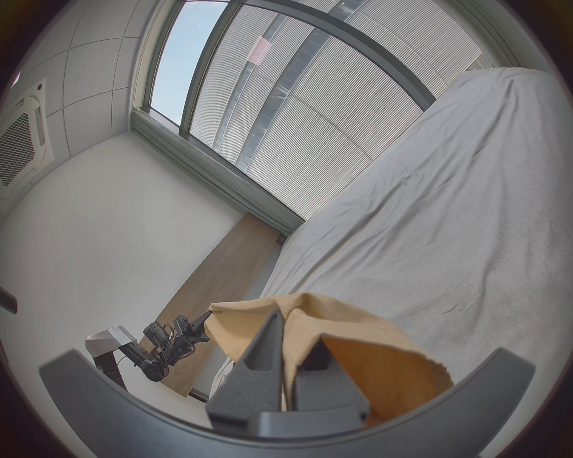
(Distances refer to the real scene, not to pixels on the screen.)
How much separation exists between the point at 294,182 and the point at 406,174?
95.2 centimetres

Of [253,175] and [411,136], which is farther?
[253,175]

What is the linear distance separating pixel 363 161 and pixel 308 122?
1.625 feet

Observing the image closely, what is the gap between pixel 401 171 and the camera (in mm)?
512

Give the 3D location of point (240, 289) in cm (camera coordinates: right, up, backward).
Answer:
(-33.3, -44.2, -106.5)

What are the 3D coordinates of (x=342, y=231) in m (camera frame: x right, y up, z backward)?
(0.252, -0.010, -0.663)

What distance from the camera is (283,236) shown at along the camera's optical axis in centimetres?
157.0

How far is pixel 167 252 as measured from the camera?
968 mm

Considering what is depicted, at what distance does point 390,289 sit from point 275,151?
4.103ft

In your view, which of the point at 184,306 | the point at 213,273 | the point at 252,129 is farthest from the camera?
the point at 252,129

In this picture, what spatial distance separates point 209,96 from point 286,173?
1.055m

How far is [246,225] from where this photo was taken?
1.431 m

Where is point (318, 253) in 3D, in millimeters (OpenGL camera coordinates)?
(156, -117, -729)

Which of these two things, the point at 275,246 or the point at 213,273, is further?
the point at 275,246

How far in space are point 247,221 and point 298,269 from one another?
84.5 centimetres

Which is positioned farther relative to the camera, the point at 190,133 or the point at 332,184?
the point at 190,133

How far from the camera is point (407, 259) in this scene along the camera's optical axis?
0.966ft

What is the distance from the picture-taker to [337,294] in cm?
43.4

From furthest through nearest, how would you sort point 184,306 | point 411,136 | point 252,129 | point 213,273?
point 252,129
point 213,273
point 184,306
point 411,136

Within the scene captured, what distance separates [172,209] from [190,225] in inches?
9.29

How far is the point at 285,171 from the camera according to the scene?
1.291 m

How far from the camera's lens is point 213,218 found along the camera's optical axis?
1.370 m

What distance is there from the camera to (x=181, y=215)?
119.7 cm
